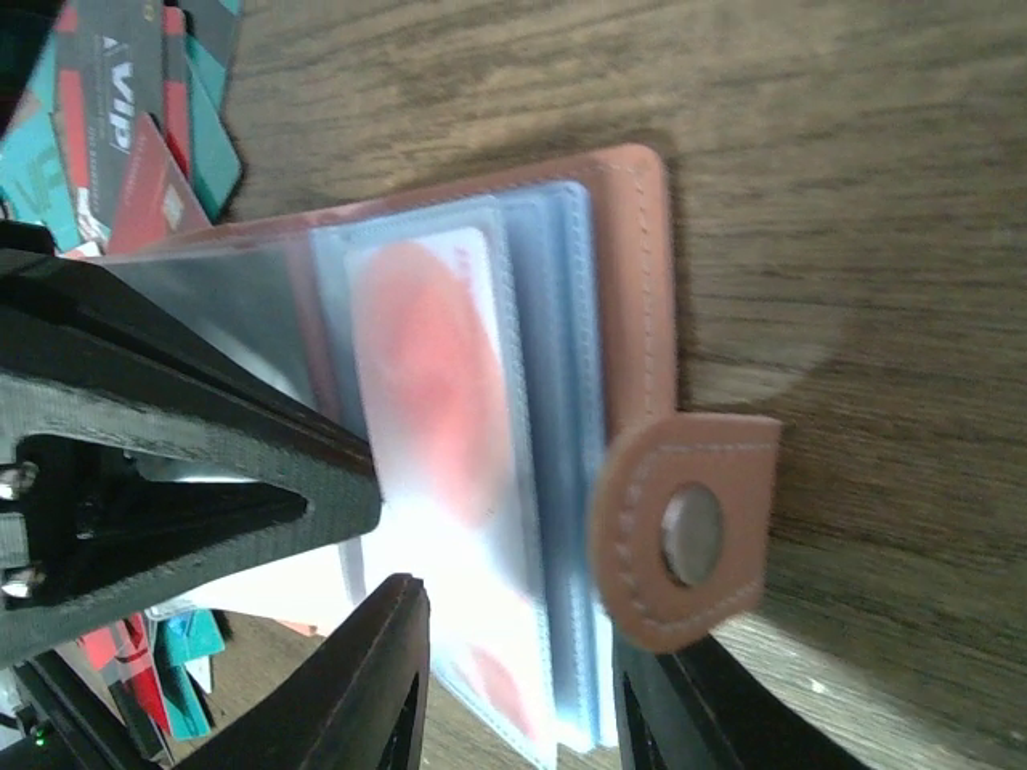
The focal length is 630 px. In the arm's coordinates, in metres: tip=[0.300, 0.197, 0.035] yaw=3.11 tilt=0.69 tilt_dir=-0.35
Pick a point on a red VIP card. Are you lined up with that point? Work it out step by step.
Red VIP card: at (158, 207)
Spot straight below the gripper: (532, 602)
Gap right in the picture ~ -0.145 m
Gap up in the picture ~ 0.063 m
Picture right, in the arm's axes = (cos(yaw), sin(yaw)) = (cos(3.11), sin(3.11)) = (-1.000, 0.032)
Picture up, in the arm's axes = (-sin(yaw), cos(yaw)) = (-0.032, -1.000)
Move = gap right * picture right + gap up * picture up = -0.145 * (-1.000, 0.032) + 0.063 * (-0.032, -1.000) = (0.143, -0.068) m
Goal = tip + move = (0.300, 0.197) + (0.143, -0.068) = (0.443, 0.129) m
Distance to move = sqrt(0.143**2 + (-0.068)**2) = 0.158 m
Lined up (within 0.02 m)? 0.158 >= 0.02, so no
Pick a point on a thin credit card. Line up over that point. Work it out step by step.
Thin credit card: at (212, 23)
Spot straight below the gripper: (532, 602)
Gap right in the picture ~ -0.108 m
Gap up in the picture ~ 0.106 m
Picture right, in the arm's axes = (cos(yaw), sin(yaw)) = (cos(3.11), sin(3.11)) = (-1.000, 0.032)
Picture up, in the arm's axes = (-sin(yaw), cos(yaw)) = (-0.032, -1.000)
Move = gap right * picture right + gap up * picture up = -0.108 * (-1.000, 0.032) + 0.106 * (-0.032, -1.000) = (0.105, -0.109) m
Goal = tip + move = (0.300, 0.197) + (0.105, -0.109) = (0.405, 0.088) m
Distance to move = sqrt(0.105**2 + (-0.109)**2) = 0.151 m
Lined up before moving (within 0.02 m)? 0.151 >= 0.02, so no
